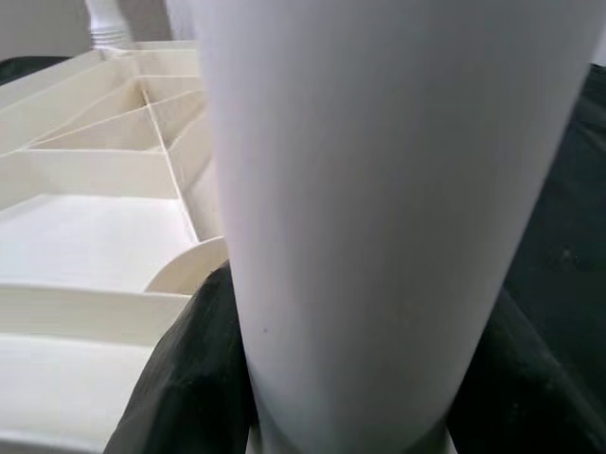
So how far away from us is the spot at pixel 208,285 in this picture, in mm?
I'd estimate 70 mm.
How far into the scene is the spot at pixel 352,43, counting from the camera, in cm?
Its depth is about 4.0 cm.
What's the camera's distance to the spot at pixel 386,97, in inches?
The spot at pixel 386,97 sits about 1.6 in away.
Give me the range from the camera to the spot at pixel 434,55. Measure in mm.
Close to 40 mm.
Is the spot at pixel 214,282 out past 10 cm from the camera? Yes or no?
No.
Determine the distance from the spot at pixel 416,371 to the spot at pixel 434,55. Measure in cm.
Roughly 4.1 cm in a straight line.
